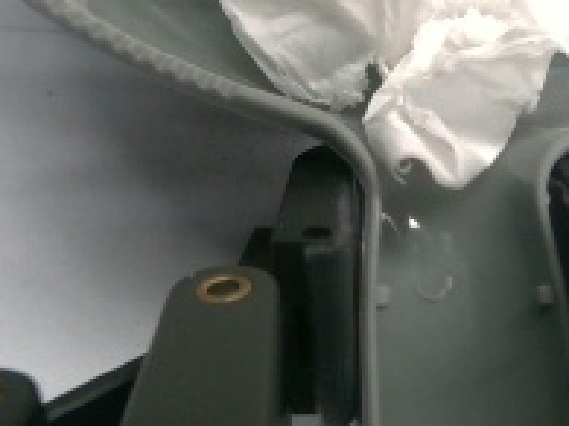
### depth check: the spot at pixel (380,269) vs the spot at pixel (103,360), which is farther
The spot at pixel (103,360)

### depth check: the spot at pixel (354,4) vs the spot at pixel (100,310), which is farther
The spot at pixel (100,310)

### depth check: the spot at pixel (220,173) vs the spot at pixel (290,220), which is farther
The spot at pixel (220,173)

### depth check: the paper at (433,4) vs the spot at pixel (83,129), which is farther
The spot at pixel (83,129)

